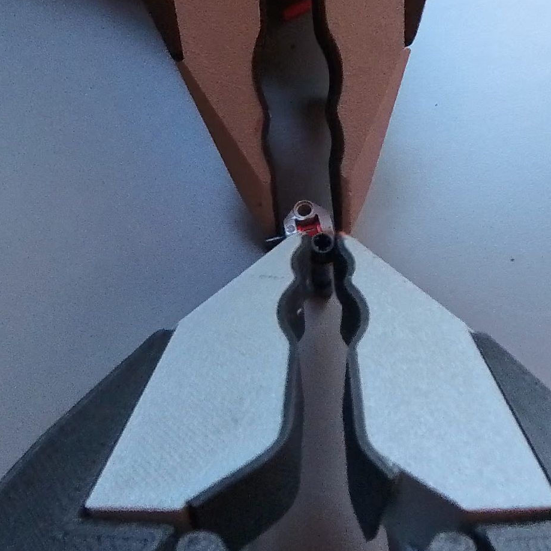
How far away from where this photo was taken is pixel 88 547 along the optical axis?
6.2 centimetres

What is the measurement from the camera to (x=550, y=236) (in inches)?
6.41

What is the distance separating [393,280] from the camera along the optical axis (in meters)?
0.109

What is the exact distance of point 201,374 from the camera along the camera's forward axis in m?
0.087

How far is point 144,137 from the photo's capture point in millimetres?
211

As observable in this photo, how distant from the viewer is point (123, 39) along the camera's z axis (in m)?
0.237

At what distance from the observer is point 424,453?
0.227 ft

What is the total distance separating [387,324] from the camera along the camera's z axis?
0.096 meters

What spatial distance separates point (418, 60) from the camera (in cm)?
20.3
